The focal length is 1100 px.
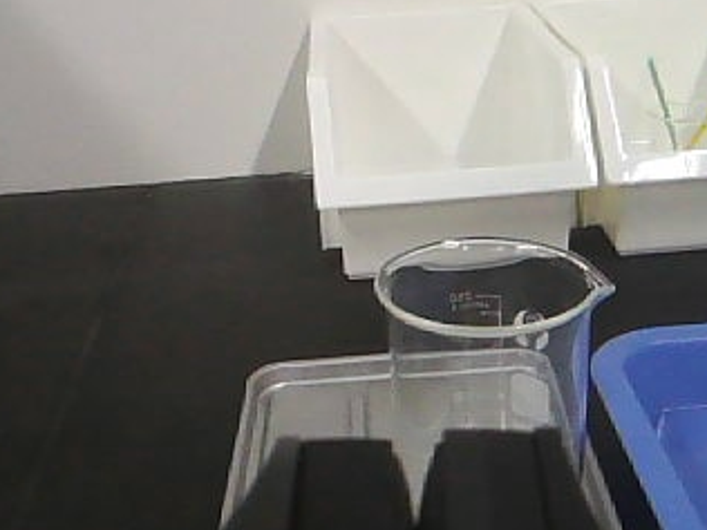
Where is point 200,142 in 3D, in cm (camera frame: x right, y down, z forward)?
(-11.3, -9.1, 82.1)

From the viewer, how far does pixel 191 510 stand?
1.447 feet

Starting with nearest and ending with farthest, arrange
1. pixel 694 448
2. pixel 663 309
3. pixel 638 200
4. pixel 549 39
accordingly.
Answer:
pixel 694 448 → pixel 663 309 → pixel 638 200 → pixel 549 39

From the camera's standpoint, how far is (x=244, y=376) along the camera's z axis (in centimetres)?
53.9

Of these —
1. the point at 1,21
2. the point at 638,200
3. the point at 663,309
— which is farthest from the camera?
the point at 1,21

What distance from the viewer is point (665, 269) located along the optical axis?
612mm

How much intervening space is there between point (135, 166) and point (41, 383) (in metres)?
0.308

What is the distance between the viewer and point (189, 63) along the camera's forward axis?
79.8 centimetres

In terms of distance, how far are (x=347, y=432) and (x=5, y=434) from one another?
15.4cm

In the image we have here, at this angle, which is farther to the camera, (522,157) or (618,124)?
(522,157)

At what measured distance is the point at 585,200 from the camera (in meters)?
0.649

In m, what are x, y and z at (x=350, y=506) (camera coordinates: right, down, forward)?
(0.000, 0.021, 0.097)

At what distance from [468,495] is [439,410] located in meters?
0.281

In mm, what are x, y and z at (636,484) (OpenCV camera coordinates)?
(105, 81, 407)

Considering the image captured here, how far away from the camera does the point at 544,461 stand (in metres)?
0.100

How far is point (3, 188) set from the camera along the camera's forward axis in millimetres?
831

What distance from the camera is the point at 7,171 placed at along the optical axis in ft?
2.711

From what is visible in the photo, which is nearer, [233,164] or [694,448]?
[694,448]

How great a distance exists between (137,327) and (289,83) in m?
0.273

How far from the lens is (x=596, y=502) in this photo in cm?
40.8

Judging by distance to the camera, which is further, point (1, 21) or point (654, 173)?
point (1, 21)

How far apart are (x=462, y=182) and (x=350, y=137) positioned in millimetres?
199

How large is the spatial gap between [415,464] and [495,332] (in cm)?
5.4
